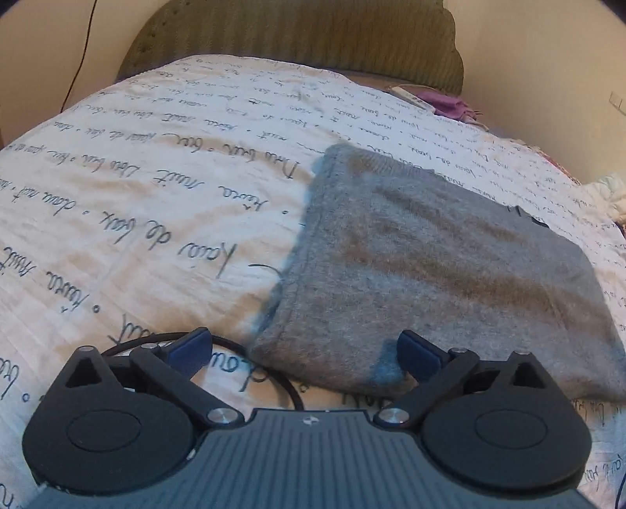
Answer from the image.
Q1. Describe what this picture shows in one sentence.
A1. A dark gripper with two open fingers faces a grey piece of clothing spread out on a bed, with a ribbed, curved headboard behind it.

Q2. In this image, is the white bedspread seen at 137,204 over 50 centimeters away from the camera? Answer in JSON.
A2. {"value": false}

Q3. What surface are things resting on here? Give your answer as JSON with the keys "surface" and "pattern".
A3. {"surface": "bed with a white sheet", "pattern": "dark handwriting-style lettering"}

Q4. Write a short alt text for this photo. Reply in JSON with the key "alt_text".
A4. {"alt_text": "A grey garment laid on a bed with a script-patterned sheet, seen past a dark two-fingered gripper"}

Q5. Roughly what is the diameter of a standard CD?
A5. About 12 centimetres

